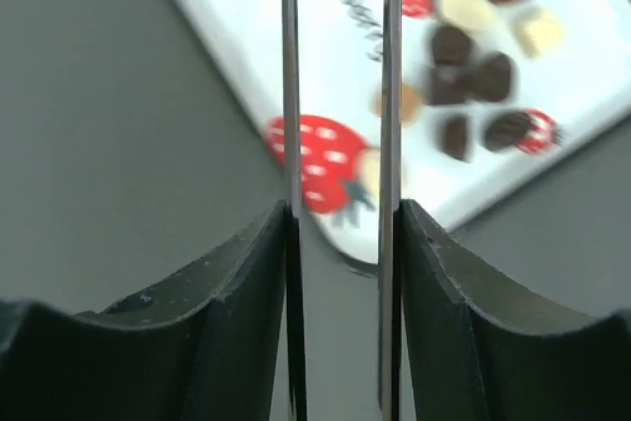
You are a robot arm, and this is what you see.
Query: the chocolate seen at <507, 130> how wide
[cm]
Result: My estimate is 2.1 centimeters.
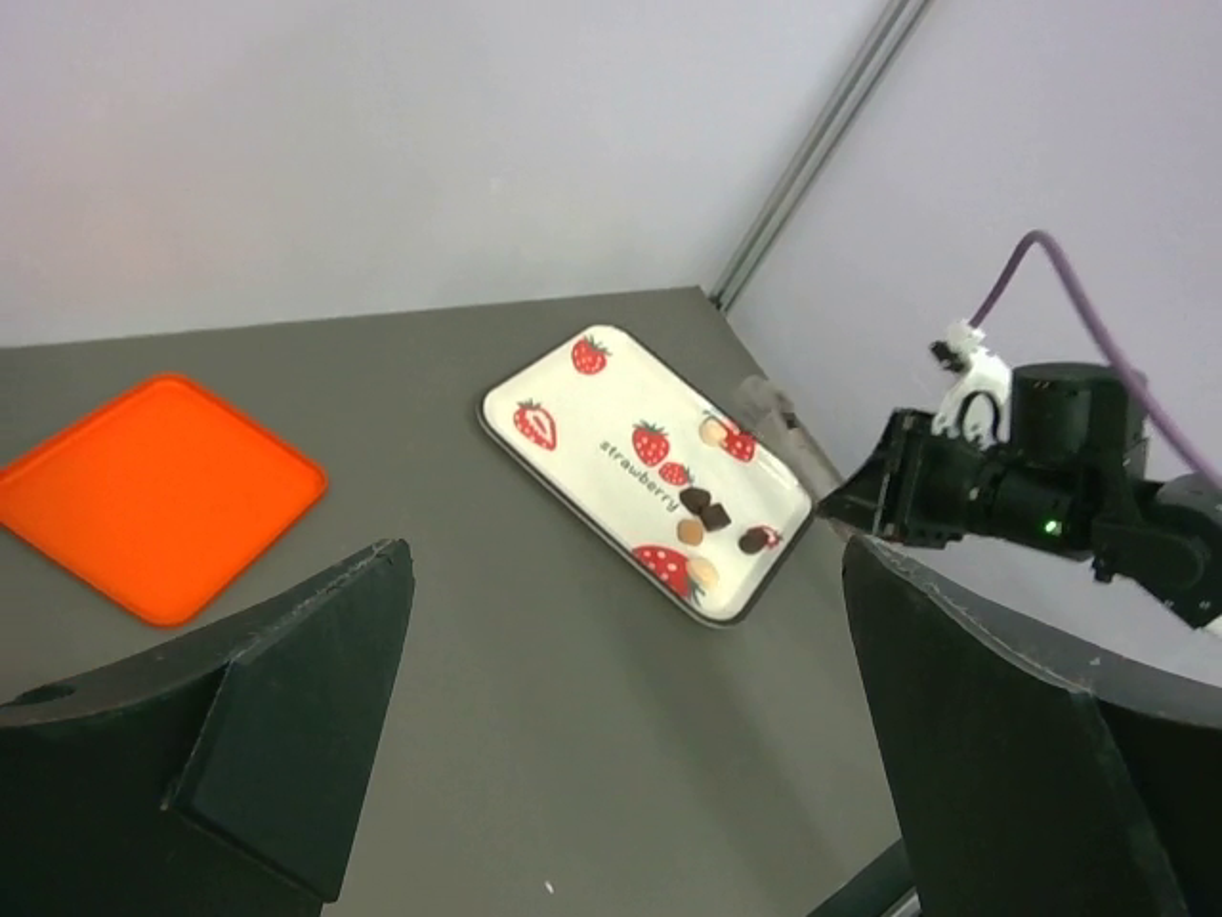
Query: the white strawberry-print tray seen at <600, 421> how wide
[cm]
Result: My estimate is 35.0 centimeters.
